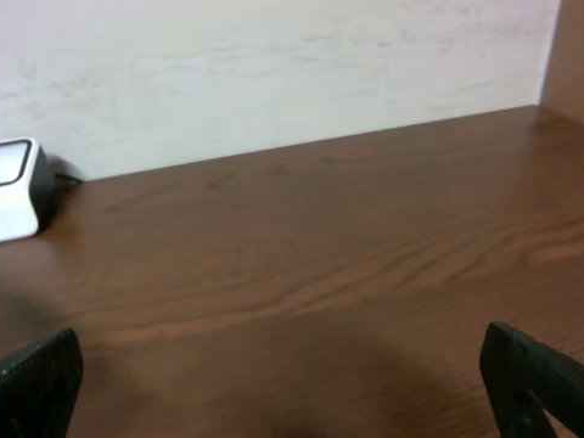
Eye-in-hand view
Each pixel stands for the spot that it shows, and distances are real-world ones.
Input: How long would a straight line from pixel (63, 46) to pixel (521, 57) be? Tell me briefly.
Output: As the crow flies, pixel (63, 46) to pixel (521, 57) is 0.634 meters.
Input: Along the viewing direction, how far away is pixel (60, 354)? Tell me briefly.
Output: Pixel (60, 354) sits 0.082 meters from the camera.
Input: Which is nearer to the camera, would you say: pixel (360, 340) or pixel (524, 78)? Answer in a sentence.
Output: Between pixel (360, 340) and pixel (524, 78), the one that comes first in depth is pixel (360, 340).
Input: I'd like to know which is nearer the camera: pixel (354, 164) or pixel (444, 385). Answer in a sentence.
Output: In this photo, of pixel (354, 164) and pixel (444, 385), the one closer to the camera is pixel (444, 385).
Input: Pixel (63, 46) nearer to the lens than pixel (521, 57)? (yes/no)
Output: yes
Input: Roughly how far is pixel (360, 340) from pixel (444, 385) in the actual scene? Answer in a sentence.
Output: The segment joining pixel (360, 340) and pixel (444, 385) has a length of 0.062 meters.
